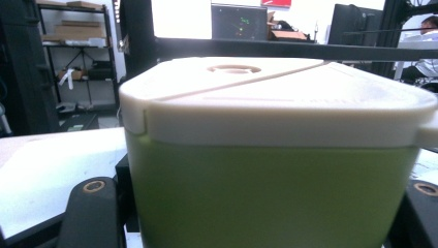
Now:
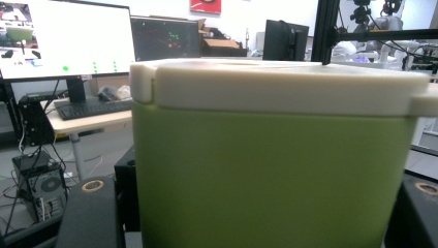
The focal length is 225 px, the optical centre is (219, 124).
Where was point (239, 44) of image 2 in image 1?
[306, 36]
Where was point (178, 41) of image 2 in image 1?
[248, 26]
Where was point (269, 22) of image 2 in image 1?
[337, 6]
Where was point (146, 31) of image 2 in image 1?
[222, 16]
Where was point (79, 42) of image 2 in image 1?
[172, 23]
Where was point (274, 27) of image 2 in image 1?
[342, 11]
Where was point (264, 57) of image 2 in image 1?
[330, 42]
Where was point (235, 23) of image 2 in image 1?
[304, 15]
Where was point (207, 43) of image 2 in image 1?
[274, 35]
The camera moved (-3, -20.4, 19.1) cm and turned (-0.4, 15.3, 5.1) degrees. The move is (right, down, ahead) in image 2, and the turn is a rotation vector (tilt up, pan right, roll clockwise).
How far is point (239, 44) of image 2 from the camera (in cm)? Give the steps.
Match in image 1: (306, 36)
Lens distortion: small
Corrected for the turn = (306, 36) rotated by (0.4, -15.3, -5.1) degrees = (235, 35)
Shift in y = 35 - 44 = -9 px, too small to triangulate
Estimated depth ≈ 300.7 cm
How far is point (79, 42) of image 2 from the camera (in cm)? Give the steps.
Match in image 1: (172, 23)
Lens distortion: small
Corrected for the turn = (172, 23) rotated by (0.4, -15.3, -5.1) degrees = (93, 18)
Shift in y = 18 - 42 = -24 px
Pixels from centre = 18 - 124 = -106 px
Depth = (focal length · move down - pixels from centre · move ahead) / shift = (225 · (-20.4) - (-106) · 19.1) / (-24) = (-4590 - (-2024.6)) / (-24) = -2565.4 / (-24) = 106.9 cm
